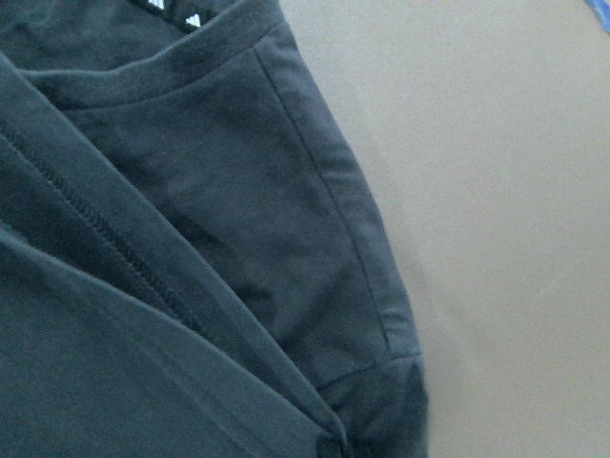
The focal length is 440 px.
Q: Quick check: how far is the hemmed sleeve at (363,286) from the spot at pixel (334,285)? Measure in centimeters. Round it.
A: Roughly 1 cm in a straight line.
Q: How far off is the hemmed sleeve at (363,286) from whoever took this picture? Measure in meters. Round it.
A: Looks like 0.16 m.
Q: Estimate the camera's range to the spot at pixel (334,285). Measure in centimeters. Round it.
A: The depth is 16 cm.
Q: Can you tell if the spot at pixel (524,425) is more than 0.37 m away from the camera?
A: Nope.
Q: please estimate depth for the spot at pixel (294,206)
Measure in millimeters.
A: 167 mm, roughly.
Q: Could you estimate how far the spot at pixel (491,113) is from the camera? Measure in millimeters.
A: I'd say 175 mm.
